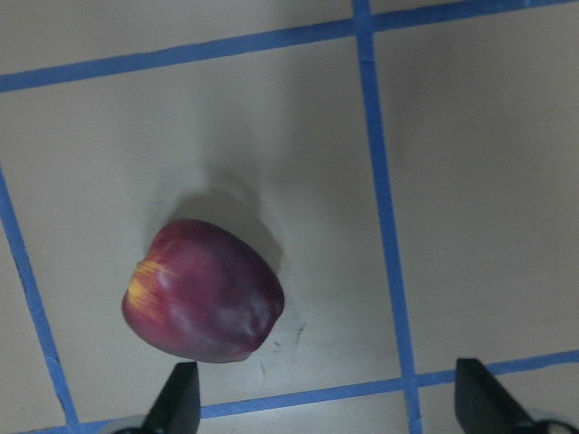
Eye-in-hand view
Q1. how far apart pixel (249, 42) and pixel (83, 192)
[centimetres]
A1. 13.5

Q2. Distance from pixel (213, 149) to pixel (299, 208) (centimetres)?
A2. 6.4

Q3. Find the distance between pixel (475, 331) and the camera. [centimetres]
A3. 28.5

